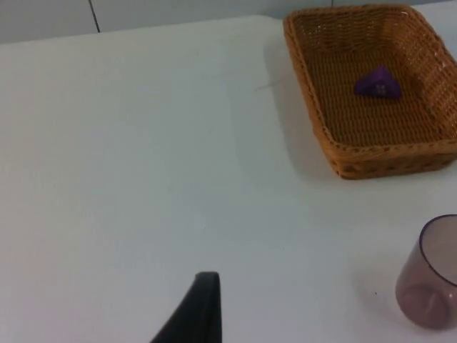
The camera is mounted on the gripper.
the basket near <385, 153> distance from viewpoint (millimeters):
462
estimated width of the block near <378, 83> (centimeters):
5
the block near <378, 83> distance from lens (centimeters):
59
